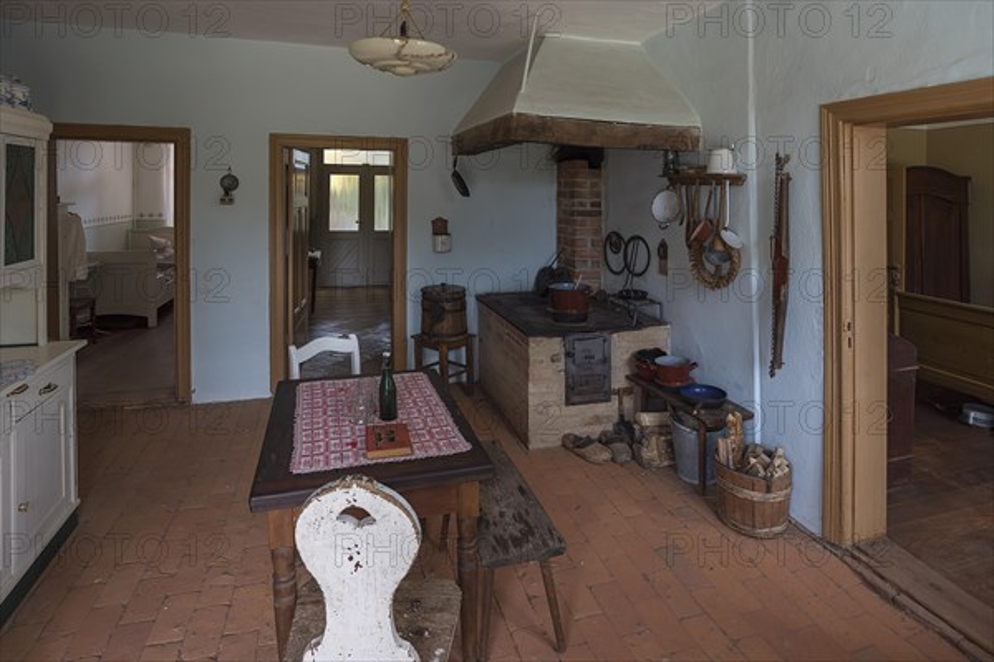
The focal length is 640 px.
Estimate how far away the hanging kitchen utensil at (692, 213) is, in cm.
366.6
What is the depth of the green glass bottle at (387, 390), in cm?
225.2
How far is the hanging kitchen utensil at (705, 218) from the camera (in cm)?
349.2
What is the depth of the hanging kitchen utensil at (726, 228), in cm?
331.0
